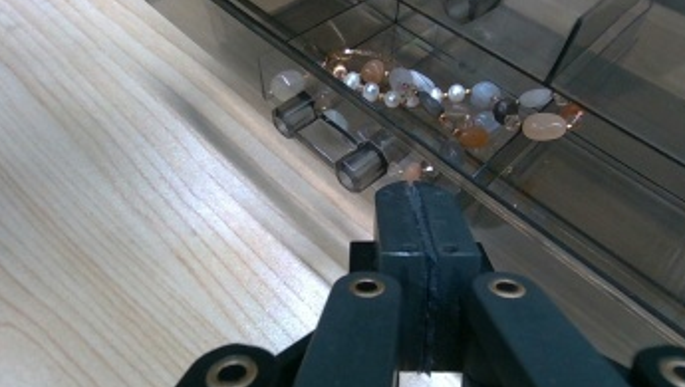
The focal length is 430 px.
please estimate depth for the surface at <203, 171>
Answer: From the viewpoint of this photo, the surface at <203, 171> is 17.7 cm away.
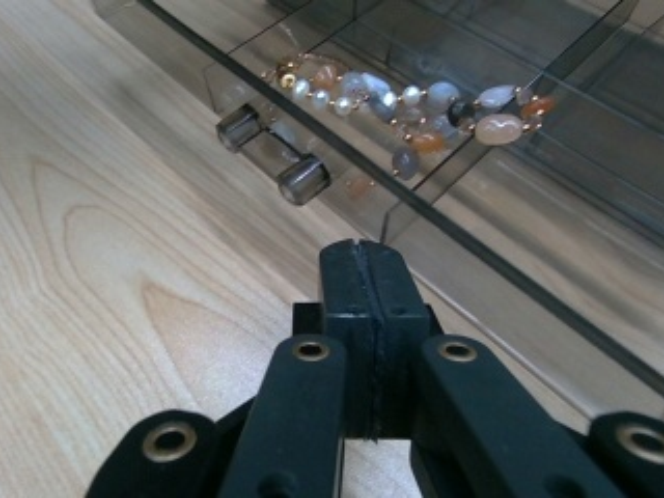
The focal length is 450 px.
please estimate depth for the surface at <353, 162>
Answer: From the viewpoint of this photo, the surface at <353, 162> is 10.4 cm away.
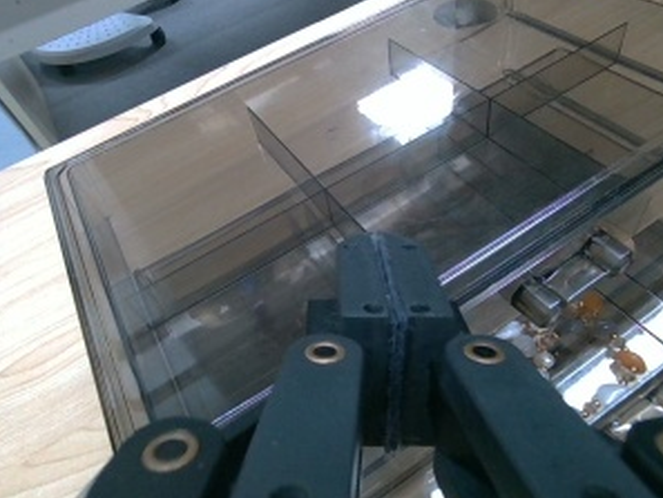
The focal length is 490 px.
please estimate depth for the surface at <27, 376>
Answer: From the viewpoint of this photo, the surface at <27, 376> is 24.1 cm away.
